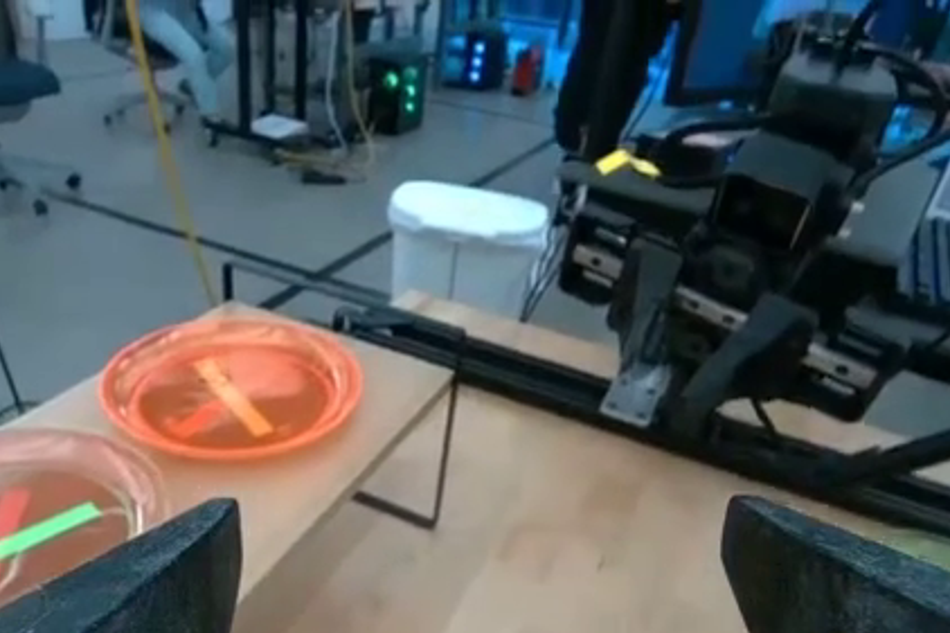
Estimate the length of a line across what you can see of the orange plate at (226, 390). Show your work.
Physical span ≈ 15.7 cm
Edges: (100, 389), (361, 389)
Span in pixels = 361 - 100 = 261 px
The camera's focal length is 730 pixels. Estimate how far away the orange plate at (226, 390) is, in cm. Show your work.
Distance from the camera = focal length · physical span / span in pixels = 730 · 15.7 / 261 = 43.9 cm
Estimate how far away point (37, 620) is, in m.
0.07
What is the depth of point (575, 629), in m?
0.52
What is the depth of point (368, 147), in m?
4.43
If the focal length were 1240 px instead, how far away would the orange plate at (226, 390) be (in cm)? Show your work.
Distance from the camera = focal length · physical span / span in pixels = 1240 · 15.7 / 261 = 74.6 cm
